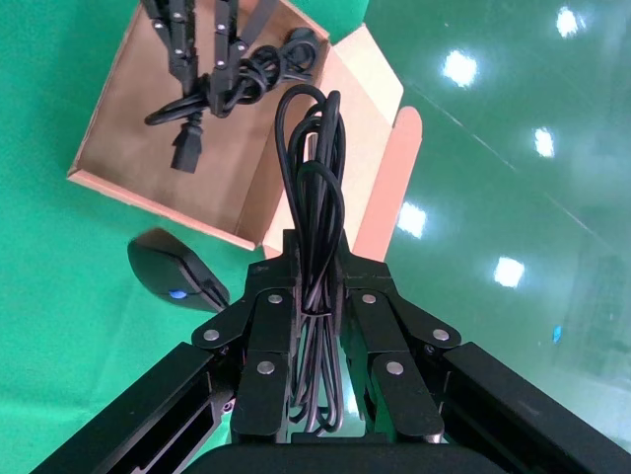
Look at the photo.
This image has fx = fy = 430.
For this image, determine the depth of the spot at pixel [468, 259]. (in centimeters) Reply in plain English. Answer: About 69.3 cm.
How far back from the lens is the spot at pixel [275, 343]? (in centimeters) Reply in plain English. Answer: It's 9.6 cm away.
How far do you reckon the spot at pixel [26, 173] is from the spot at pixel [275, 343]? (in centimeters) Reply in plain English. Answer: It's about 34.4 cm.
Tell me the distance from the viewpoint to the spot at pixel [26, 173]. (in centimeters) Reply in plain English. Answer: Somewhere near 34.0 cm.
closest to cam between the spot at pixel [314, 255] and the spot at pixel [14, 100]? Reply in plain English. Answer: The spot at pixel [314, 255] is in front.
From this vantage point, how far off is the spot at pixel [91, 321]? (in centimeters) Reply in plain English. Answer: I'd say 37.4 cm.
